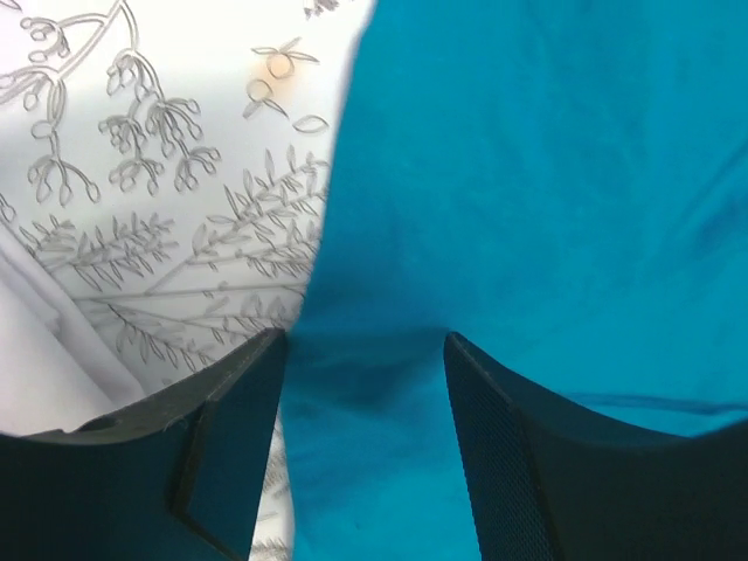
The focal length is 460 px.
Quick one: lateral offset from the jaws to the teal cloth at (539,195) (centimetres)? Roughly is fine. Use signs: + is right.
6
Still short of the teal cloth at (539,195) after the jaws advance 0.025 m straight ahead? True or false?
True
